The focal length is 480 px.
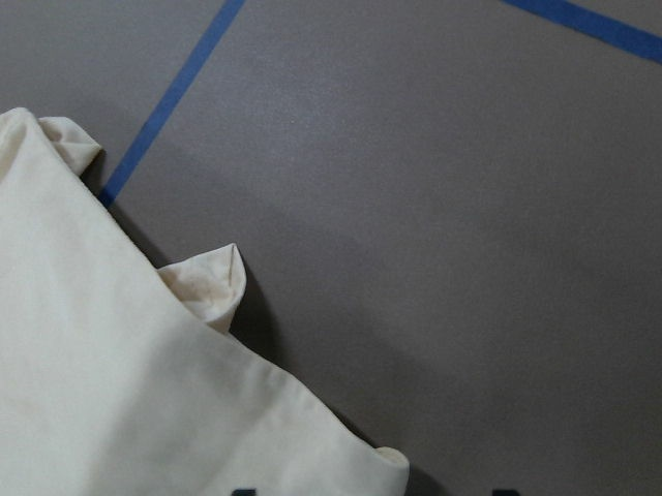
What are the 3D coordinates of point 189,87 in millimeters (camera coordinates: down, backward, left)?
(-79, -236, 70)

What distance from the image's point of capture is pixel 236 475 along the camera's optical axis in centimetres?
18.7

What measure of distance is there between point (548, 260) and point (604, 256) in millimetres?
18

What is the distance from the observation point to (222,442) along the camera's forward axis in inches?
7.42

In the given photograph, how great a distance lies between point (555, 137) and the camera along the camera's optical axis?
0.591ft

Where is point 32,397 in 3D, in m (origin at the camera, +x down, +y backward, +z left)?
(0.066, -0.208, 0.131)

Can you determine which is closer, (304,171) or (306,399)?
(306,399)

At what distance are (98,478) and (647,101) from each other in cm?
25.8

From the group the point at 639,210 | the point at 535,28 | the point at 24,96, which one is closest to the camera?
the point at 639,210

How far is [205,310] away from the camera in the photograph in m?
0.199

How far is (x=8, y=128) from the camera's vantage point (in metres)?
0.235

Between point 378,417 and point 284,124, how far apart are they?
5.16 inches

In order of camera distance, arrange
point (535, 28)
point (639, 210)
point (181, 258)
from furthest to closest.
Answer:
point (181, 258), point (535, 28), point (639, 210)

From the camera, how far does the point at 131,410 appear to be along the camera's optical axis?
190 mm

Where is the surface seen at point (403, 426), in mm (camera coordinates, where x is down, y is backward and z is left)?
(67, -178, -27)

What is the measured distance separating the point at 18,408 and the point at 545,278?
22.7 cm

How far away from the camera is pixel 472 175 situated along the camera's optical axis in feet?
0.614

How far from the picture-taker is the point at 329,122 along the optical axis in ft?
0.688

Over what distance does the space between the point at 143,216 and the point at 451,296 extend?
149mm

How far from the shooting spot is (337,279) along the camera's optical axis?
0.643ft

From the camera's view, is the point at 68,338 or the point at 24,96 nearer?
the point at 68,338

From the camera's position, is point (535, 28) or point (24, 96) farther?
point (24, 96)

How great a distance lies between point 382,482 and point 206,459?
0.231 feet
